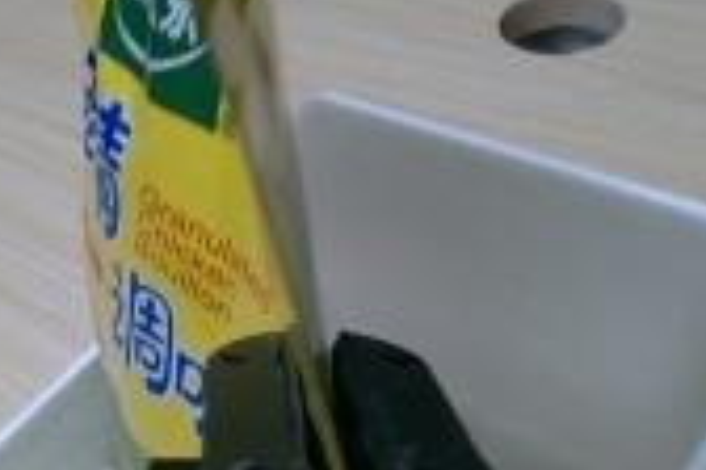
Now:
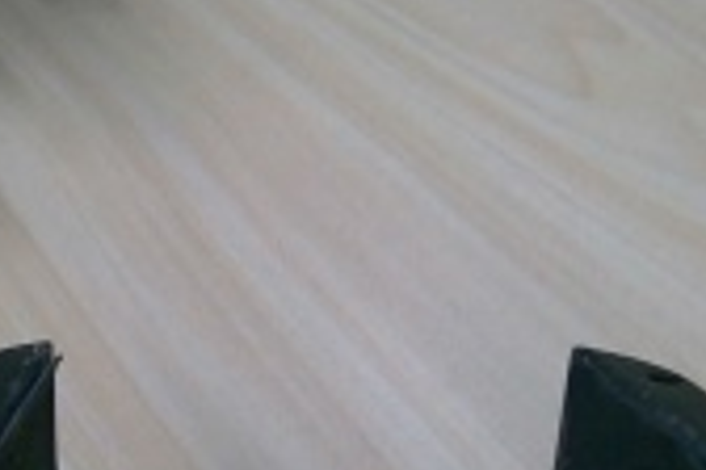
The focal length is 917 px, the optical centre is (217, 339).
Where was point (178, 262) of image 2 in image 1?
out of view
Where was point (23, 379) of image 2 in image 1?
on the gripper
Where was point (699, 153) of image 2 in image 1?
out of view
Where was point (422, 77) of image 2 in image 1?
out of view
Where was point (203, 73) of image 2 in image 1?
out of view
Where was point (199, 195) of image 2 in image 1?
out of view
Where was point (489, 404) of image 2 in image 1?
out of view
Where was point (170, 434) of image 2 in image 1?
out of view
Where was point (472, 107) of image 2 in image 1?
out of view
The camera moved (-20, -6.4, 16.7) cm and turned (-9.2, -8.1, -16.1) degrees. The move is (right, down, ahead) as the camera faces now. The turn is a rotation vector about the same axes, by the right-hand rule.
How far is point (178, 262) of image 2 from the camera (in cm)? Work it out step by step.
Match in image 1: out of view, so can't triangulate
Estimated depth: about 21.2 cm
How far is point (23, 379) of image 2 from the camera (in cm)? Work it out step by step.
Match in image 1: it moves with the camera, so can't triangulate
Estimated depth: about 8.9 cm
